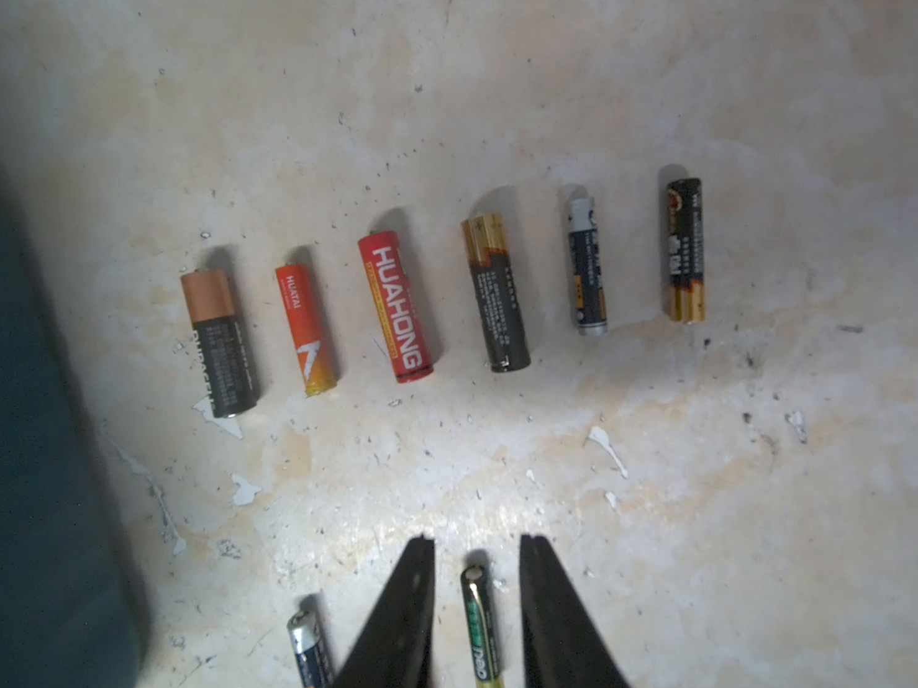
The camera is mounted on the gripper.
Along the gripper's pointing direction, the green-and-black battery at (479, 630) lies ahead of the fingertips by 2.7 cm.
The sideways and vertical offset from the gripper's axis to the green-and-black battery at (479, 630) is 0.3 cm right and 7.0 cm down.
